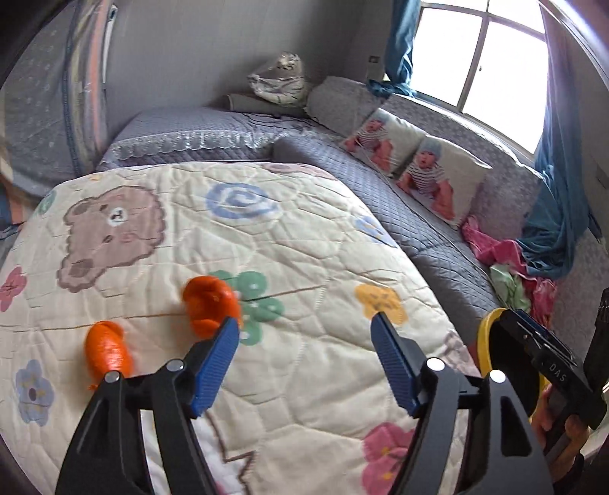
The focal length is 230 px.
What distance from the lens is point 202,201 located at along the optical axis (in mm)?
336

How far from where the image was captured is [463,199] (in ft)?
2.760

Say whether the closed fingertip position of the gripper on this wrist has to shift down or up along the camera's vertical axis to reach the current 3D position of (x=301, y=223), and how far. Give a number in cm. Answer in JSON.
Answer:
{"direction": "up", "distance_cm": 8.8}

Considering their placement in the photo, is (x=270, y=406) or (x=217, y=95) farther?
(x=217, y=95)

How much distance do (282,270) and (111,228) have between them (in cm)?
26.1

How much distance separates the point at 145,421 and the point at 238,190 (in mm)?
355

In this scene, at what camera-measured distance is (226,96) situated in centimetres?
161.1

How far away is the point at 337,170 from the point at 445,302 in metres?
0.644

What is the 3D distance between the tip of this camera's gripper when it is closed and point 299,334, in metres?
0.099

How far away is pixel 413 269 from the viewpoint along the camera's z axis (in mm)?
339

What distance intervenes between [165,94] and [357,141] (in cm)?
162.4

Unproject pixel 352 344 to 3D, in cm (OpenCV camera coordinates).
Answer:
(4.8, 8.6, 22.2)

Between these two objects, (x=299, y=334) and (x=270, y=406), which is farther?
(x=299, y=334)

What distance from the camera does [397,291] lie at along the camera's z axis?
0.283 meters

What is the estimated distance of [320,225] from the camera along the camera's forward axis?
1.139 ft

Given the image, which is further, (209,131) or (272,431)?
(209,131)

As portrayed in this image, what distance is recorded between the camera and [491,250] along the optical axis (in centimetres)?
67.2

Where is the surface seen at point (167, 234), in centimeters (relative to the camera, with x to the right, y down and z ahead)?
(-18.3, -3.3, 27.3)

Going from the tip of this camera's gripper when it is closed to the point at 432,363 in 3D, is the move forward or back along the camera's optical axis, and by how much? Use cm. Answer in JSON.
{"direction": "back", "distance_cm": 6.1}

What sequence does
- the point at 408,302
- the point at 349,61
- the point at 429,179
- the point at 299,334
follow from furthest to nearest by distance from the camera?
the point at 349,61
the point at 429,179
the point at 408,302
the point at 299,334

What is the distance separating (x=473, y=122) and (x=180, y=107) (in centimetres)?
224.9

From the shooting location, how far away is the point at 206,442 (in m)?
0.127

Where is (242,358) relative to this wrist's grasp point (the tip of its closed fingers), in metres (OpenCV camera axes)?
(-0.055, 0.053, 0.060)

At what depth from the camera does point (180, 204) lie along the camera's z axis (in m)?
0.321

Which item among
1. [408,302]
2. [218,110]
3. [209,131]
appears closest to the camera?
[408,302]

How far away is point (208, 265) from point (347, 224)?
0.219 meters

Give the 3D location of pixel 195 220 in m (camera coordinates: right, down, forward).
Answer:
(-0.155, -0.055, 0.304)
